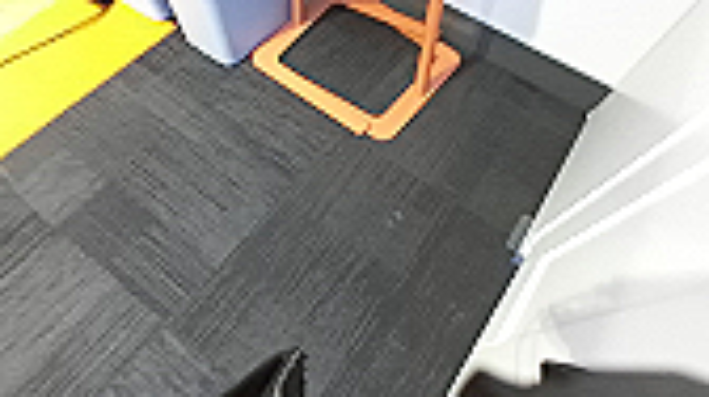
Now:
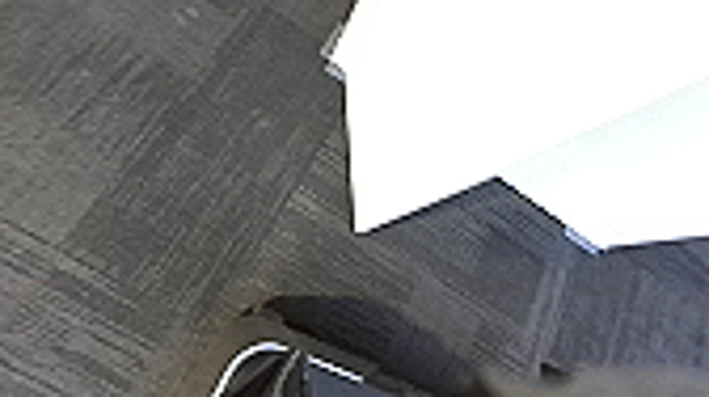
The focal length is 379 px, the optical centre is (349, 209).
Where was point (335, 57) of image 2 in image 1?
[521, 250]
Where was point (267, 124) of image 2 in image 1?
[463, 316]
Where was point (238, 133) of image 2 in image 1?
[438, 327]
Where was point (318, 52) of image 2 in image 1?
[504, 245]
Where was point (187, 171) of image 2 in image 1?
[397, 364]
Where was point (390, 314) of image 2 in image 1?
out of view
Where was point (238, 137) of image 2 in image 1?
[438, 331]
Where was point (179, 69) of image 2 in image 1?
[389, 268]
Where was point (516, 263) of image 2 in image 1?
out of view
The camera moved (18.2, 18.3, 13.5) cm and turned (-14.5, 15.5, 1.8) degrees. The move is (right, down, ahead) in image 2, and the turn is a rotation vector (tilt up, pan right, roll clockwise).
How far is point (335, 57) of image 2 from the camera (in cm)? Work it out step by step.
Match in image 1: (521, 250)
Lens distortion: small
Corrected for the turn = (521, 250) rotated by (14.5, -15.5, -1.8) degrees = (408, 150)
Disparity in y = 150 - 57 = 93 px
Pixels from centre = 150 - 209 = -59 px
Depth = (focal length * move down - pixels from centre * move ahead) / disparity = (379 * 18.3 - (-59) * 13.5) / 93 = (6935.7 - (-796.5)) / 93 = 7732.2 / 93 = 83.1 cm
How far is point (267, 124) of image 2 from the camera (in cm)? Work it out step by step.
Match in image 1: (463, 316)
Lens distortion: small
Corrected for the turn = (463, 316) rotated by (14.5, -15.5, -1.8) degrees = (356, 213)
Disparity in x = 356 - 267 = 89 px
Pixels from centre = 356 - 349 = 7 px
Depth = (focal length * move right - pixels from centre * move ahead) / disparity = (379 * 18.2 - 7 * 13.5) / 89 = (6897.8 - 94.5) / 89 = 6803.3 / 89 = 76.4 cm
